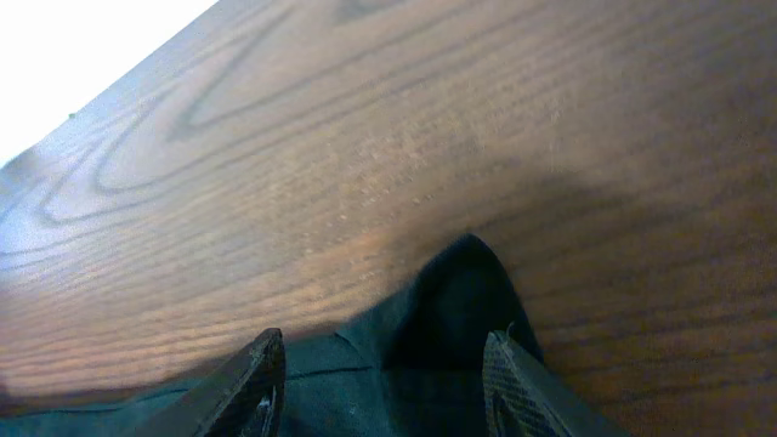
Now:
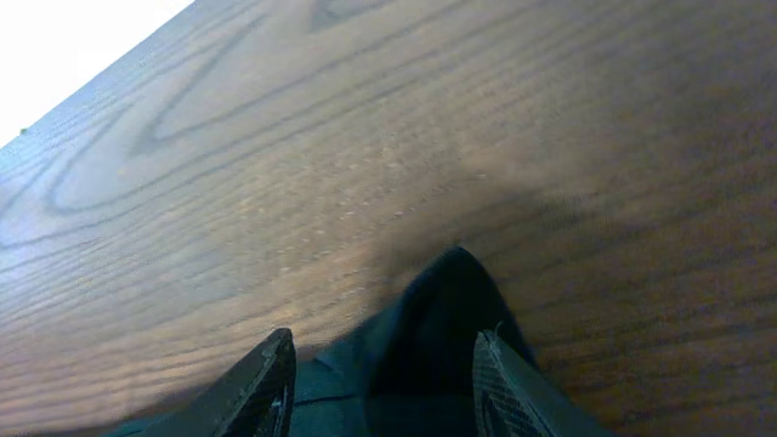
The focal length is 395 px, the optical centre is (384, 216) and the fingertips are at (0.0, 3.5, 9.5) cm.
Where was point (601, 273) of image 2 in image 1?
[608, 263]
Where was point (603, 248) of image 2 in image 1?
[612, 239]
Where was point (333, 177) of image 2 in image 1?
[356, 166]
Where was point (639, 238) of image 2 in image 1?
[647, 231]
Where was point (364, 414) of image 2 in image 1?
[379, 385]
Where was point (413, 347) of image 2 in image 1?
[425, 327]
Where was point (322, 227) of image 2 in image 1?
[345, 212]
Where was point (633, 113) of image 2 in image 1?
[646, 111]
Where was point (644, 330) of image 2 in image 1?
[642, 318]
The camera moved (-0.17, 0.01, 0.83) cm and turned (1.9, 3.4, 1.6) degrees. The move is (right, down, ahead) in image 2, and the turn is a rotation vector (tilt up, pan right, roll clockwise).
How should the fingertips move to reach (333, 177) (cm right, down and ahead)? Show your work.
Same point in image 1: (356, 166)
Lens distortion: small
Corrected for the turn = (356, 166) rotated by (-1.9, -3.4, -1.6) degrees = (331, 180)
Disparity in y = 180 − 177 = 3 px, too small to triangulate
Depth ≈ 15.3 cm
Right of the camera = (x − centre x) × depth ÷ focal length = (333 − 384) × 15.3 ÷ 395 = -2.0 cm
Down from the camera = (y − centre y) × depth ÷ focal length = (177 − 216) × 15.3 ÷ 395 = -1.5 cm
From the fingertips = (right, down, depth) − fingertips = (-2.0, -1.5, 15.3) − (0.0, 3.5, 9.5) = (-2.0, -5.0, 5.8) cm
Is that point where the fingertips would close? no
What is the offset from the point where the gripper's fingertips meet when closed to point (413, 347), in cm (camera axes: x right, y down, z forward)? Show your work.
Same point in image 1: (425, 327)
Lens distortion: small
Corrected for the turn = (425, 327) rotated by (-1.9, -3.4, -1.6) degrees = (405, 340)
Disparity in x = 405 − 413 = -8 px, too small to triangulate
Depth ≈ 11.0 cm
Right of the camera = (x − centre x) × depth ÷ focal length = (413 − 384) × 11.0 ÷ 395 = 0.8 cm
Down from the camera = (y − centre y) × depth ÷ focal length = (347 − 216) × 11.0 ÷ 395 = 3.6 cm
From the fingertips = (right, down, depth) − fingertips = (0.8, 3.6, 11.0) − (0.0, 3.5, 9.5) = (0.8, 0.1, 1.5) cm
Is that point where the fingertips would close? maybe
